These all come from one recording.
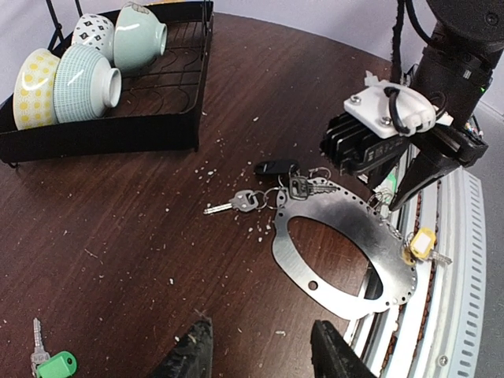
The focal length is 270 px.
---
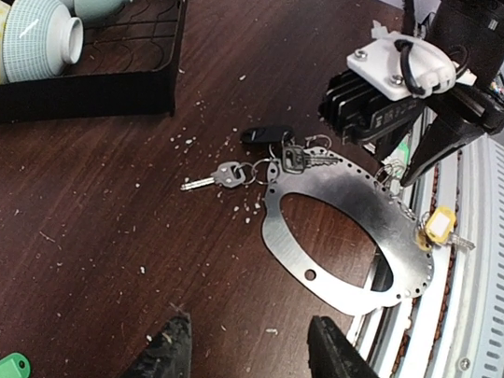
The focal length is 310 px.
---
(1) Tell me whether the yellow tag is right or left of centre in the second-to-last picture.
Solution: right
